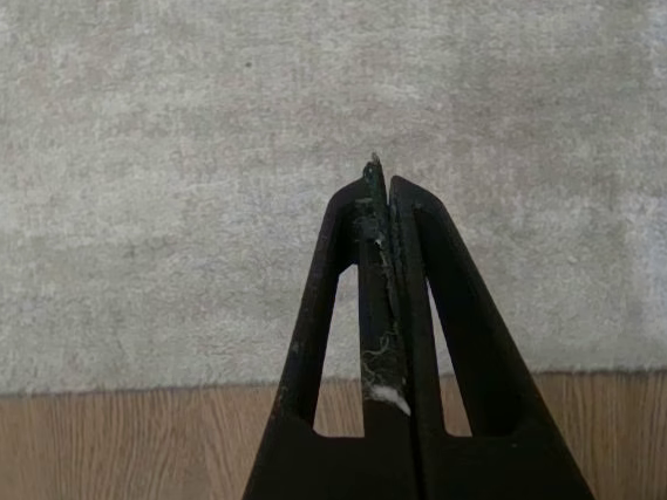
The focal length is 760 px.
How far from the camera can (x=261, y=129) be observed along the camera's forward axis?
54.3 cm

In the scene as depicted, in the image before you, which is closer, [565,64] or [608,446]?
[565,64]

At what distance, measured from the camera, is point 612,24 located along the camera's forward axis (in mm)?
525

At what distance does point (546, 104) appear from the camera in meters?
0.536

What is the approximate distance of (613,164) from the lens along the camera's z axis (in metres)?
0.544

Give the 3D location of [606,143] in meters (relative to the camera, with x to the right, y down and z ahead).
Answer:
(0.194, -0.076, 0.541)

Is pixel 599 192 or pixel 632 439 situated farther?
pixel 632 439

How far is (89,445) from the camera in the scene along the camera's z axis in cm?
61.0

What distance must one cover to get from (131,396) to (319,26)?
0.321 m

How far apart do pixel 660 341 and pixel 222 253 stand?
0.333 meters

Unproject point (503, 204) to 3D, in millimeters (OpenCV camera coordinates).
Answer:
(122, -33, 552)

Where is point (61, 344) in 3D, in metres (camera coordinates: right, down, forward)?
(-0.214, 0.075, 0.584)

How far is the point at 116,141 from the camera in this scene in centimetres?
54.7

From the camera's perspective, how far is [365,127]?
542 millimetres

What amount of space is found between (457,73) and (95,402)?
379 mm

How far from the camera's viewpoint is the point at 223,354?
1.909 feet

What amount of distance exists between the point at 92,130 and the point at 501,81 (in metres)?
0.297

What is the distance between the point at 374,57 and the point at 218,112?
0.118 meters

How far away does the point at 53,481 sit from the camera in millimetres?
619

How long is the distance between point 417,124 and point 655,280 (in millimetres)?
209

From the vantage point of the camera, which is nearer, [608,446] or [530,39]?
[530,39]
